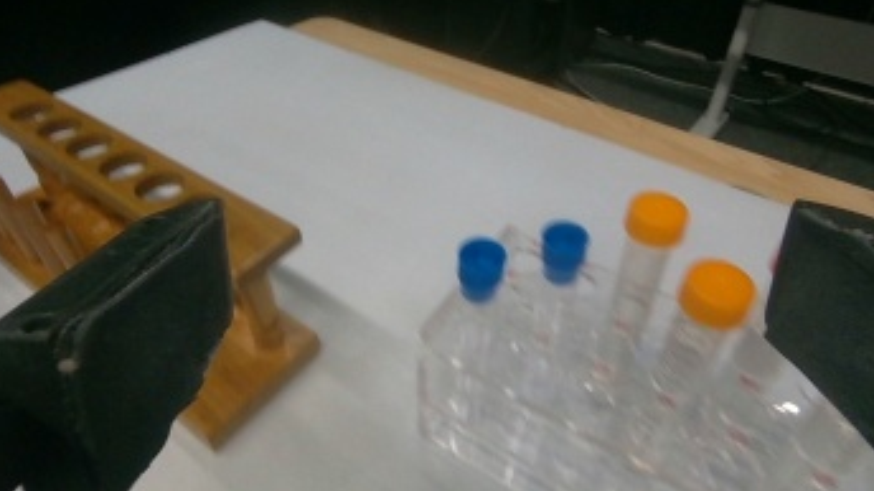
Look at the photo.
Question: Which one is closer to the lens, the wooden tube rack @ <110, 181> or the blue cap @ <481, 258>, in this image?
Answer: The blue cap.

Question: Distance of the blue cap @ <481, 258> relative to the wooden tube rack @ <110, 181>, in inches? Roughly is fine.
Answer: Somewhere around 7in.

